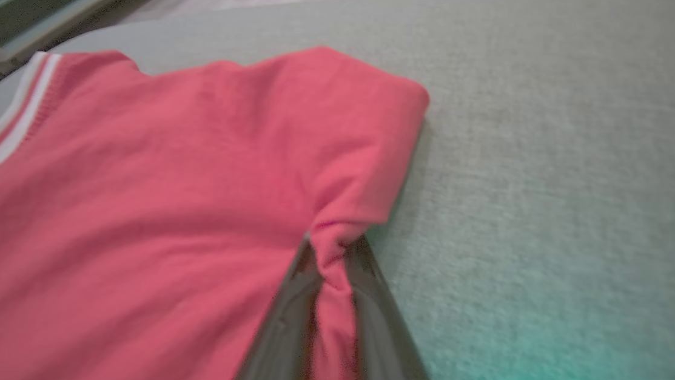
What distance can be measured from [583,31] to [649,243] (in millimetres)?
108

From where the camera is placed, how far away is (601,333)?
0.211 ft

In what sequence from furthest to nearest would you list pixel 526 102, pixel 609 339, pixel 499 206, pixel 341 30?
1. pixel 341 30
2. pixel 526 102
3. pixel 499 206
4. pixel 609 339

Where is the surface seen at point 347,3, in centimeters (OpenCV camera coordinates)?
(0.7, -12.8, 21.4)

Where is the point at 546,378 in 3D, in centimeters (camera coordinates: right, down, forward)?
(4.5, 4.1, 6.1)

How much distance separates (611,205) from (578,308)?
3.3cm

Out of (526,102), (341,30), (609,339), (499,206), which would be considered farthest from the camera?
(341,30)

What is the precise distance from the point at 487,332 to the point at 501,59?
11.3cm

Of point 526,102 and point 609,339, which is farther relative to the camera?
point 526,102

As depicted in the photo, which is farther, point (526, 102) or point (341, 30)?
point (341, 30)

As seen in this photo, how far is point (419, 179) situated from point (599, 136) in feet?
0.191

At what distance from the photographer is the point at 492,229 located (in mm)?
84

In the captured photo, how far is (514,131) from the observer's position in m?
0.104

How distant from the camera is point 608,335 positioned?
2.52 inches

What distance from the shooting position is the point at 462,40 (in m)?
0.147

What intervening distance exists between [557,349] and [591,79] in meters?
0.102

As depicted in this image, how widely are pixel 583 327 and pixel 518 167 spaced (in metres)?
0.048

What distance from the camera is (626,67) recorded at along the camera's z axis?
0.115m

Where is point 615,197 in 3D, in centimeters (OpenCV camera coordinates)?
(7.7, 0.2, 8.3)

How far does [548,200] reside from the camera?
8.6cm

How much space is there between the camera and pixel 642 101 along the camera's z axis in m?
0.102

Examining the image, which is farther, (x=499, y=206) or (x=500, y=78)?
(x=500, y=78)

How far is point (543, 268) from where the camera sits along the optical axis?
0.075 metres
